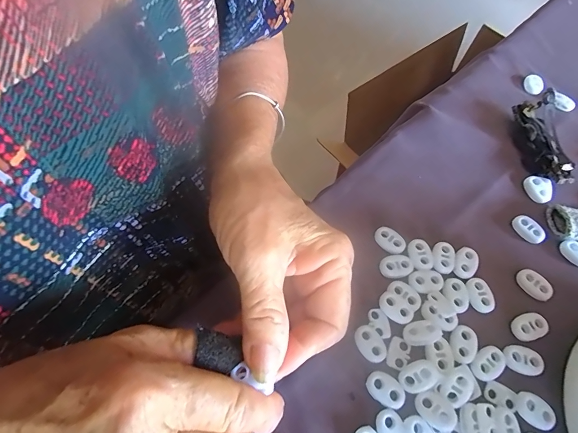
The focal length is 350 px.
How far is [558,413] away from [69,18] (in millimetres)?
305

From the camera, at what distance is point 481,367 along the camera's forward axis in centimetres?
20.1

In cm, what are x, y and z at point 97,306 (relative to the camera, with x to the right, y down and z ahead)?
(-12.0, 5.7, 22.2)

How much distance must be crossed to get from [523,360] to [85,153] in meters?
0.26

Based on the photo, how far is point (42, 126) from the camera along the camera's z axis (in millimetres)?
147

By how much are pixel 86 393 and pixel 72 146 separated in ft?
0.34

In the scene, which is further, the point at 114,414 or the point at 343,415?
the point at 343,415

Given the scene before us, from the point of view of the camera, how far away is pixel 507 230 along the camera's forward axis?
25.0 centimetres

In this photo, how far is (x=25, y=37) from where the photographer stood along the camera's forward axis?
0.13 meters

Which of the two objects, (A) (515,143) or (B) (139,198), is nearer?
(B) (139,198)

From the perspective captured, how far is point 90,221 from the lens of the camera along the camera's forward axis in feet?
0.62

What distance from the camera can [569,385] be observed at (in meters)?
0.19

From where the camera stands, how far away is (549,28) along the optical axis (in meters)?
0.35

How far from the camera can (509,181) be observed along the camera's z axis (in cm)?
26.8

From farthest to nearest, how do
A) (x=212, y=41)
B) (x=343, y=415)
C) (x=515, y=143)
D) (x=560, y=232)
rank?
(x=515, y=143), (x=560, y=232), (x=212, y=41), (x=343, y=415)

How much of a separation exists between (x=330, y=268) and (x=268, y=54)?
0.20 meters

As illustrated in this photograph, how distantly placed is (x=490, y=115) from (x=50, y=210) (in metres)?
0.33

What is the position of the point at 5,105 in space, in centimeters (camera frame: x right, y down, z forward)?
(-10.5, -4.1, 13.1)

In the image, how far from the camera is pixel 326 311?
176 mm

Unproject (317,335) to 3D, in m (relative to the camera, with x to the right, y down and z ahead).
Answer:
(0.014, 0.059, 0.170)

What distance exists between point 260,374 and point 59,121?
14.1cm

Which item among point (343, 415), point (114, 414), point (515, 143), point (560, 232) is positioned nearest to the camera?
point (114, 414)

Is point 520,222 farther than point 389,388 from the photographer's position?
Yes
